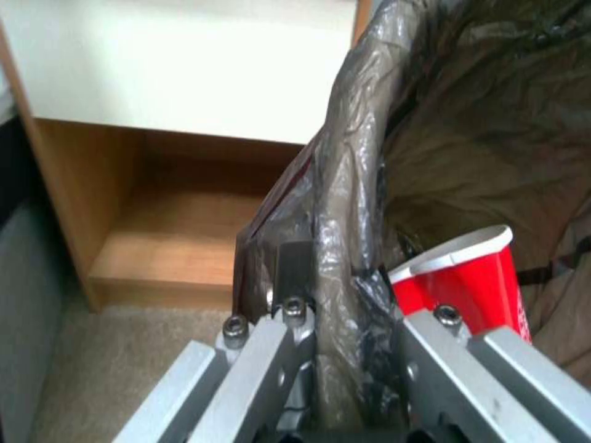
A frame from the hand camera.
Going straight from the surface at x=87, y=61 to the surface at x=210, y=81 covers 12.3 centimetres.
The distance between the lens and the surface at x=32, y=53 is 29.8 centimetres.
From the lens, the surface at x=112, y=376 is about 46.6 centimetres away.
The range from the camera to the surface at x=106, y=303 is 52.6 centimetres.
Between the surface at x=32, y=53 and the surface at x=112, y=376, the distance is 35.1 centimetres.
The camera depth at the surface at x=87, y=61 is 30.3 centimetres.
